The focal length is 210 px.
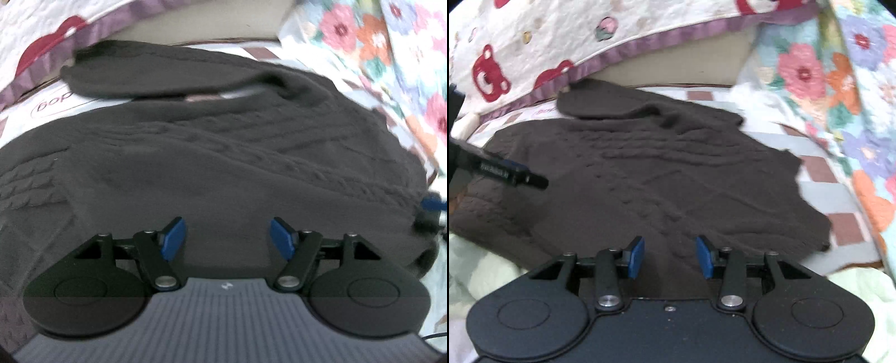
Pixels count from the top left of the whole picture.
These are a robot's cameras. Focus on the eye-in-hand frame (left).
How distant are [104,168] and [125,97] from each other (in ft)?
0.467

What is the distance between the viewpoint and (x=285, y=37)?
48.3 centimetres

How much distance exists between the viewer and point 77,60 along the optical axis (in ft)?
0.992

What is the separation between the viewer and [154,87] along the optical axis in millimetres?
291

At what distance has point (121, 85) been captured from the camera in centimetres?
28.6

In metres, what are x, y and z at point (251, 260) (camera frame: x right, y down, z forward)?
(0.022, 0.077, 0.172)

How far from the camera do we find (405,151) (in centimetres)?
30.6

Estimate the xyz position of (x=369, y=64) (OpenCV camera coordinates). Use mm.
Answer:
(420, -318, 446)

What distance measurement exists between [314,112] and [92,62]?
0.427 meters

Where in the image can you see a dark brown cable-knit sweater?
(223,153)

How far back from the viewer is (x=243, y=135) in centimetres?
25.6

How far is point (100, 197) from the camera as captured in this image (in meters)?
0.184

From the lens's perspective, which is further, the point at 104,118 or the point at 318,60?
the point at 318,60

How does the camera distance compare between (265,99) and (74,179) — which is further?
(265,99)

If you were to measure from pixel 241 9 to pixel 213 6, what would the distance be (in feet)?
0.245

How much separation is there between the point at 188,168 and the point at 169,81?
178mm

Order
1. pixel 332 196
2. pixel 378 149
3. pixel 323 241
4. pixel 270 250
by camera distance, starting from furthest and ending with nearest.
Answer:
pixel 378 149, pixel 332 196, pixel 270 250, pixel 323 241

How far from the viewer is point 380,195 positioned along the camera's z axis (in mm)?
220
